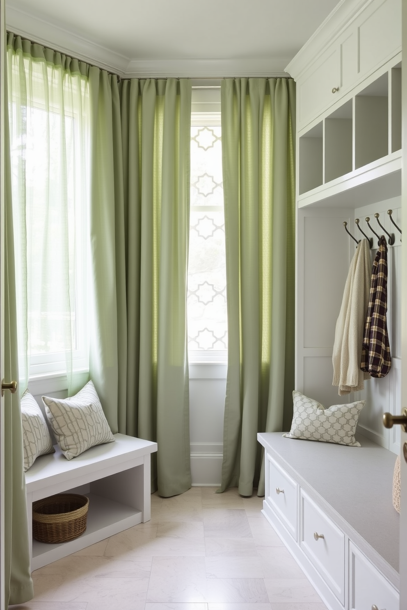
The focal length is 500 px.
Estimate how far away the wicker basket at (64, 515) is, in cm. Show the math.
Edges: (32, 518), (87, 518)
Physical size ~ 27.4 cm
Size in pixels = 87 - 32 = 55 px
Distance from the camera = focal length * physical size / size in pixels = 500 * 27.4 / 55 = 249.1 cm
